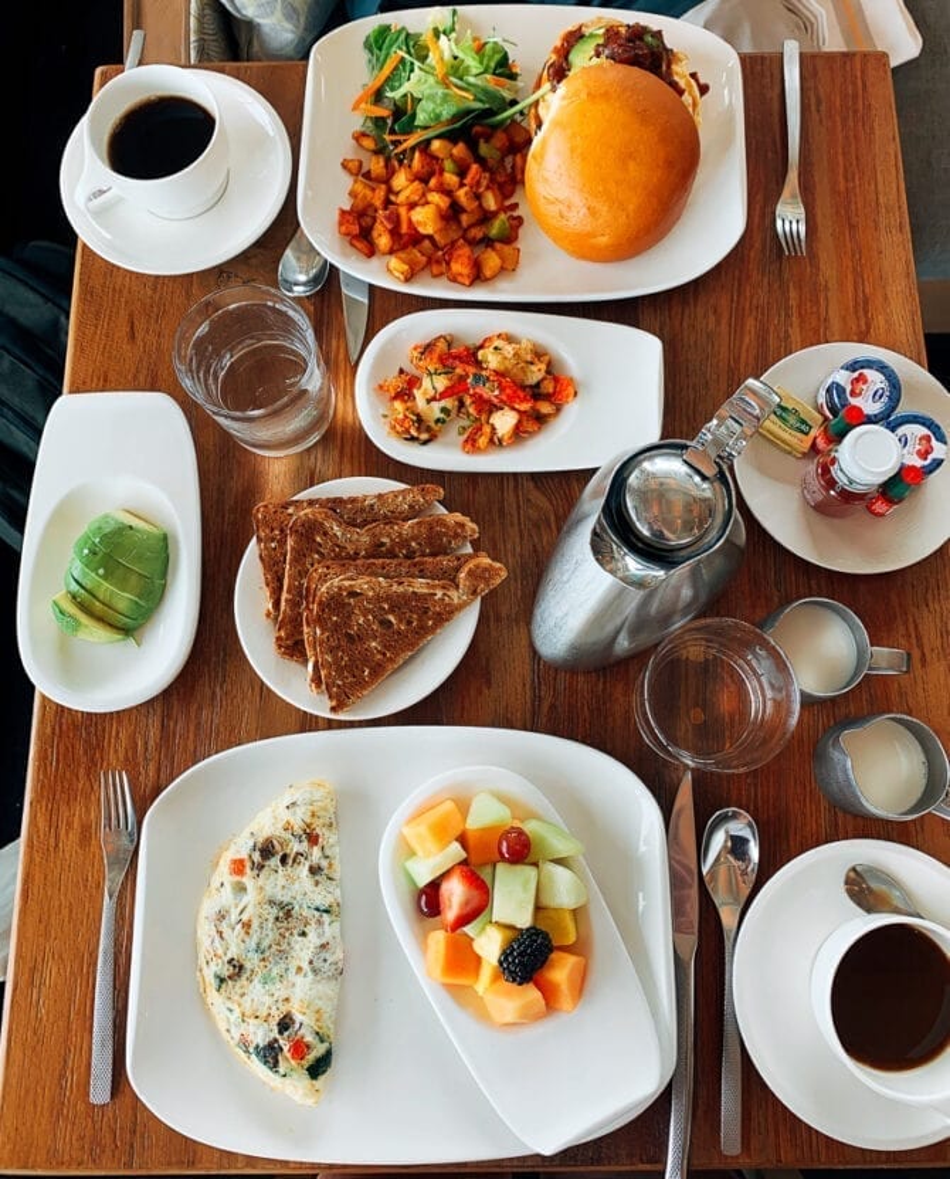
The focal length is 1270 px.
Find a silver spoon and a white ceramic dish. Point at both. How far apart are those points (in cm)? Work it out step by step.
Silver spoon: at (730, 898), depth ≈ 75.3 cm
White ceramic dish: at (377, 986), depth ≈ 74.5 cm
Offset in the image plane ≈ 21.5 cm
Depth offset = 75.3 - 74.5 = 0.8 cm
Total distance = √(offset in the image plane² + depth offset²) = √(21.5² + 0.8²) = 21.5 cm
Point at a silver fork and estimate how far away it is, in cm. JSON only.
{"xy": [104, 973], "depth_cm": 75.5}
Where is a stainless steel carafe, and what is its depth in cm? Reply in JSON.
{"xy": [648, 542], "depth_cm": 64.7}
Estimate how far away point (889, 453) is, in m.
0.760
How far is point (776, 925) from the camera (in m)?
0.741
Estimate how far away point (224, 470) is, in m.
0.845
